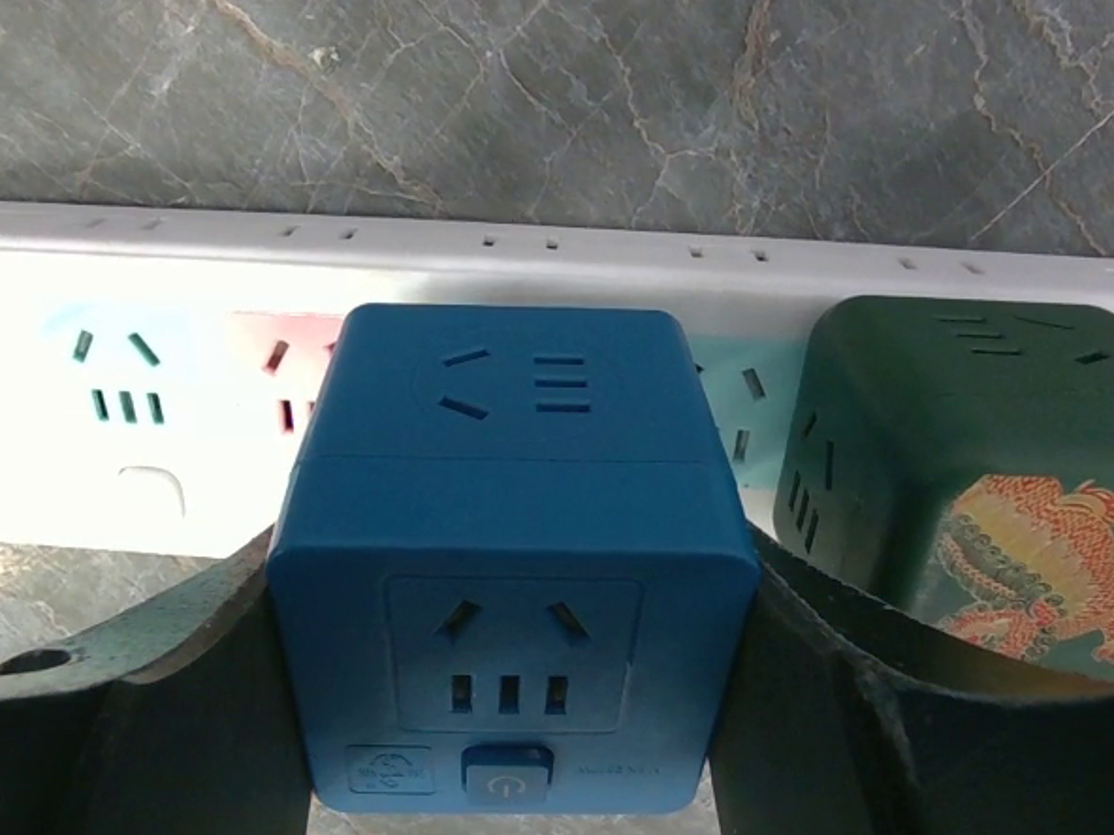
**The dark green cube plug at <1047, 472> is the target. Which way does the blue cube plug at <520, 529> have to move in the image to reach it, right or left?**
Right.

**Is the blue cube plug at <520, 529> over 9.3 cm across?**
No.

